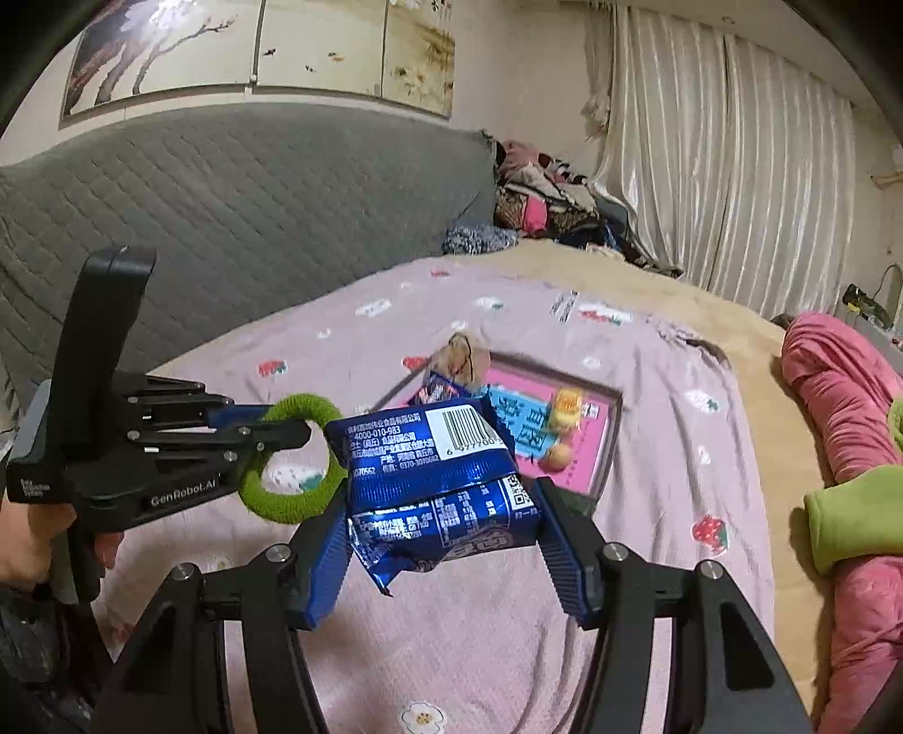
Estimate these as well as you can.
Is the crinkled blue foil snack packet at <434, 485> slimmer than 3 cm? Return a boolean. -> False
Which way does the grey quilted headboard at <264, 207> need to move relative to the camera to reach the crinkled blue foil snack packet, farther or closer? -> closer
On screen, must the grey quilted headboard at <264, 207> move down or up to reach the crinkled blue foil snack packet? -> down
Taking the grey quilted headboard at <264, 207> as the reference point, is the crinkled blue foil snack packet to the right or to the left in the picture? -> right
